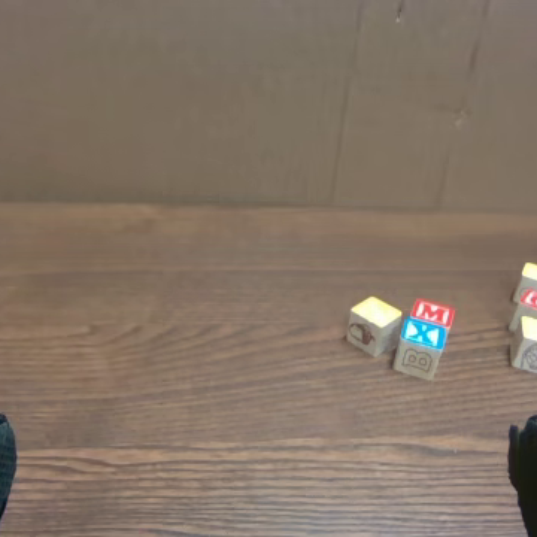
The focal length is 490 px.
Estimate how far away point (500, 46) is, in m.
0.558
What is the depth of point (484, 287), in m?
0.478
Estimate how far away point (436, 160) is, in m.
0.619
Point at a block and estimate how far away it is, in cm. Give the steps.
Location: (375, 315)
Endpoints: (361, 349), (386, 303)
Size in the image = sqrt((386 - 361)^2 + (349 - 303)^2) = 52 px
Real size ≈ 4.1 cm
Distance from the camera = focal length * real size / size in the image = 490 * 4.1 / 52 = 38.6 cm
